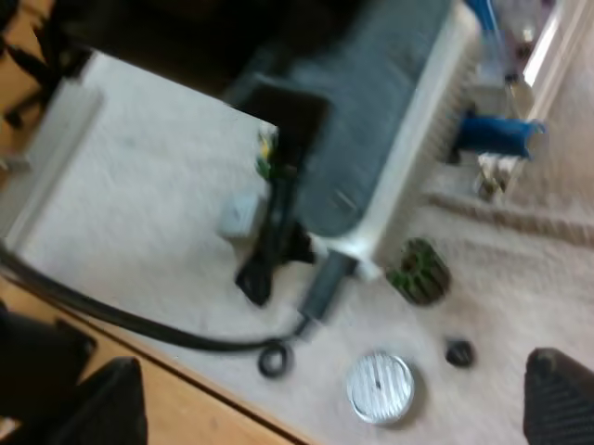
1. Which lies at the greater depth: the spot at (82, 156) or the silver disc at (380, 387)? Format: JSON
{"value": "spot at (82, 156)"}
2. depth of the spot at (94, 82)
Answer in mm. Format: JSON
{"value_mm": 784}
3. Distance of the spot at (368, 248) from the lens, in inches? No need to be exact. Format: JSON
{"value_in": 6}
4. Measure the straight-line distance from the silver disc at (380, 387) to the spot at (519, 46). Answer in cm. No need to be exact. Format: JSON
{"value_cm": 26}
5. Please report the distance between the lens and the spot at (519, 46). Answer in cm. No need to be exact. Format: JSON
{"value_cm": 41}
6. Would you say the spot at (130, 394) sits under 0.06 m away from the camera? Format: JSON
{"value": false}
